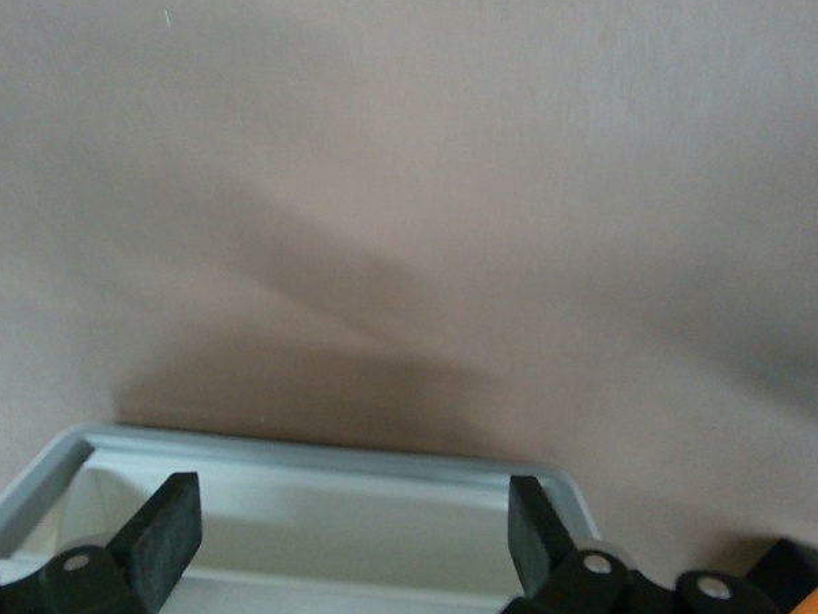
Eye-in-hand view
From the viewpoint of this photo, the drawer at (330, 470) is 11.3 inches away.
With the gripper as reference, the drawer at (330, 470) sits to the left.
